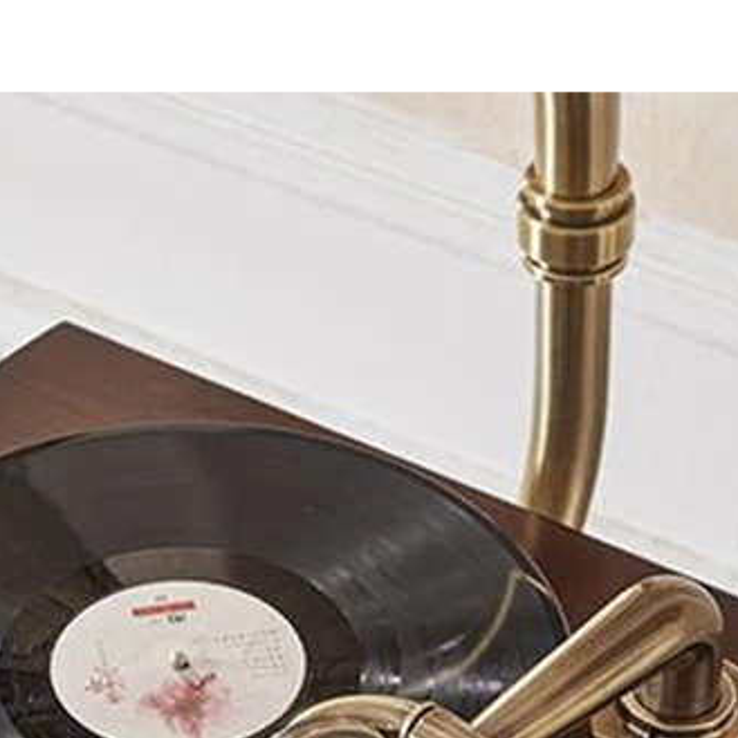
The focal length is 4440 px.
1. Could you estimate how far the brass horn tube seen at [573, 292] is from the camera?
Options: 0.62 m | 1.78 m | 0.36 m | 1.05 m
1.78 m
2. Range to the vinyl record seen at [149, 676]?
Options: 1.69 m | 3.21 m
1.69 m
3. Measure how far the vinyl record seen at [149, 676] and the brass horn tube seen at [573, 292] are from each other.
Options: 0.15 m | 0.25 m | 0.09 m | 0.05 m
0.25 m
4. If I'm looking through this camera, how far away is pixel [346, 196]?
Options: 1.50 m | 2.11 m | 4.17 m | 2.97 m
2.11 m
